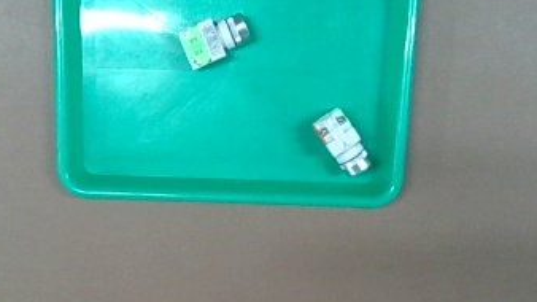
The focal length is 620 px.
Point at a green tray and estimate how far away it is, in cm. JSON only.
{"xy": [150, 127], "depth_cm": 61.9}
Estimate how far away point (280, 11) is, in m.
0.589
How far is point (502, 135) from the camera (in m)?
0.606
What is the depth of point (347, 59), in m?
0.596
